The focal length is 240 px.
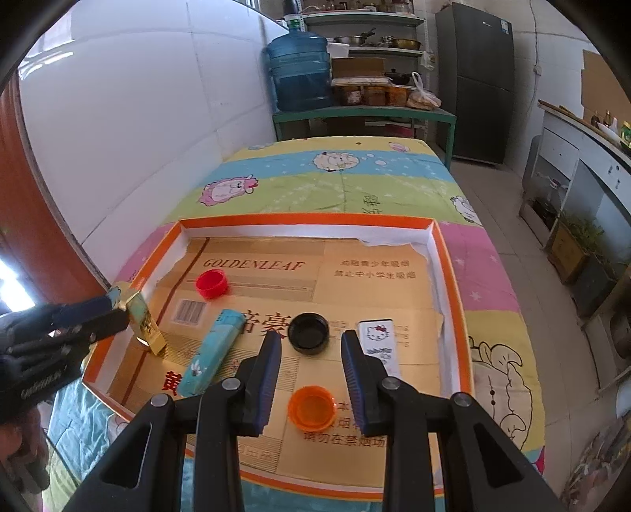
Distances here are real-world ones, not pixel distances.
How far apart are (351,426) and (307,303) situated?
0.10 meters

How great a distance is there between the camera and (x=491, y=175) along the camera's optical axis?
4.800ft

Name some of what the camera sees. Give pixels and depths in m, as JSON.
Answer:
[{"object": "orange cap", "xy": [312, 408], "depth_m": 0.139}]

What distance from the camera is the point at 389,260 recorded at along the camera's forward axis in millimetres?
224

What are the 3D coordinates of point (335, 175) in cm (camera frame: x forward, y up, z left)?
(37.5, 16.5, -3.6)

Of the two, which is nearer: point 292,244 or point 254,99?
point 292,244

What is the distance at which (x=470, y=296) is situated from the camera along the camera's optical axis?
0.19 metres

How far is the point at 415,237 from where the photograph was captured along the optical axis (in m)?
0.23

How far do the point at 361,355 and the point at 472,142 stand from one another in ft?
7.39

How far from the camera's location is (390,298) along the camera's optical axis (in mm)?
195

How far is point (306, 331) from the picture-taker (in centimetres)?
17.2

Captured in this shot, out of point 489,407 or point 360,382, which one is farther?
point 489,407

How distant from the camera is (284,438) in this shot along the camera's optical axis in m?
0.13

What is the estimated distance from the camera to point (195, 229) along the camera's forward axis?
0.915ft

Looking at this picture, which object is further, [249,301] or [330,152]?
[330,152]

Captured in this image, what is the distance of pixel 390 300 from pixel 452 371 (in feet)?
0.26

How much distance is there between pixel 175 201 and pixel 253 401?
0.46m

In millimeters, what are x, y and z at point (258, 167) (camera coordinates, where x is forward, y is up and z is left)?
(447, 219, 111)
